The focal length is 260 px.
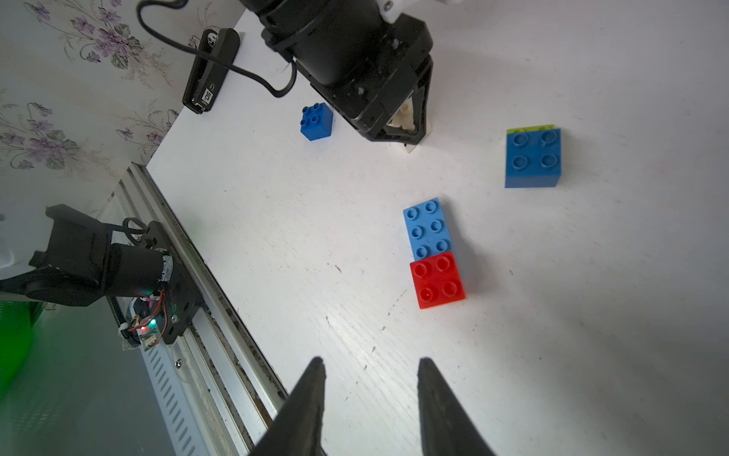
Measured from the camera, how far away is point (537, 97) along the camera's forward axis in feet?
0.714

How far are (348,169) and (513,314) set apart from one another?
19.8 centimetres

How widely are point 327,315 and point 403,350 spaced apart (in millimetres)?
80

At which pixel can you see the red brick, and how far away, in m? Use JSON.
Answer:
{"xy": [437, 280], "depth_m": 0.182}

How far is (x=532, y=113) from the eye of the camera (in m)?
0.216

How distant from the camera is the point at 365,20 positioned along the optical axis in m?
0.153

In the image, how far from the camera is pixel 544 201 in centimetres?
19.6

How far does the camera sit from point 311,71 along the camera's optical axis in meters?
0.169

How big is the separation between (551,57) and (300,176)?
10.56 inches

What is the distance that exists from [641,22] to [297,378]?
40.2cm

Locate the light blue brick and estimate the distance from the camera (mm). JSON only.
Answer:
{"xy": [428, 227], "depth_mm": 205}

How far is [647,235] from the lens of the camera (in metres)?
0.166

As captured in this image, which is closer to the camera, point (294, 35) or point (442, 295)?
point (294, 35)

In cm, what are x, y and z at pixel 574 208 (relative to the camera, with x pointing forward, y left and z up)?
(18.6, -15.3, 1.2)

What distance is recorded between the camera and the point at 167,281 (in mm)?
349

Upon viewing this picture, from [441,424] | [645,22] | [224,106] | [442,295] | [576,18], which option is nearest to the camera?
[441,424]

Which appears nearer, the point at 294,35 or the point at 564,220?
the point at 294,35

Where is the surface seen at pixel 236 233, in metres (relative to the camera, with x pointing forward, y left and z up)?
(0.333, 0.167, -0.008)

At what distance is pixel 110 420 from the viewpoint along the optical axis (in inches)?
13.50
